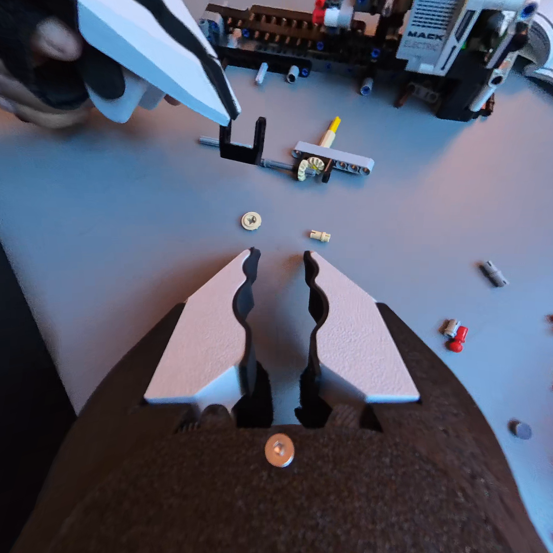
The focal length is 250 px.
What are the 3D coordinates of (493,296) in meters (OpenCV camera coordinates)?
(0.126, 0.012, 0.140)

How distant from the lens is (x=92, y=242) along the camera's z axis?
0.174 meters

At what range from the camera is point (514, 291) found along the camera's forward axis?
0.459 ft

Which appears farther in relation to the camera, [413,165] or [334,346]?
[413,165]

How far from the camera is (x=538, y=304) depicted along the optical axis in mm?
137

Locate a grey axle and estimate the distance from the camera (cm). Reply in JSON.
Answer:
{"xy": [276, 164], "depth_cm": 16.9}

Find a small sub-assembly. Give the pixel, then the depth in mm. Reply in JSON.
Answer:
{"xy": [332, 160], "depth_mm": 162}

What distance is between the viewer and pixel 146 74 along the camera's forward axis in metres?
0.116

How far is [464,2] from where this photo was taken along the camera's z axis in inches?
4.77

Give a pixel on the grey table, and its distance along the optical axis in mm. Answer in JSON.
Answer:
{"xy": [116, 223], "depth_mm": 176}

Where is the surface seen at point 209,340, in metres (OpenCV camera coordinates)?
(-0.021, 0.020, 0.079)

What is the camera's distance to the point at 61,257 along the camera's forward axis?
173 mm

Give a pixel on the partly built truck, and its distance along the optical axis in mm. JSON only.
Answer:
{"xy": [430, 40], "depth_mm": 138}

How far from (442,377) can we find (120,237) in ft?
0.632

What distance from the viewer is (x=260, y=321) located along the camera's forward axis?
15.0 centimetres

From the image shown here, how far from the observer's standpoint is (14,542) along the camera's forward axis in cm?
12.6

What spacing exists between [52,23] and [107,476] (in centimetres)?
16.9

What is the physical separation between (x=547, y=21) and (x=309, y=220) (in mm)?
198

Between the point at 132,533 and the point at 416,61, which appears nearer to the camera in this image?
the point at 132,533

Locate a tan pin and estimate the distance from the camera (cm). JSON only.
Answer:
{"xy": [320, 236], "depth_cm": 15.5}

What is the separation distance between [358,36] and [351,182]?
90mm

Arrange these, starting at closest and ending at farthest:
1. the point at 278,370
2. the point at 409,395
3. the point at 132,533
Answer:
the point at 132,533, the point at 409,395, the point at 278,370
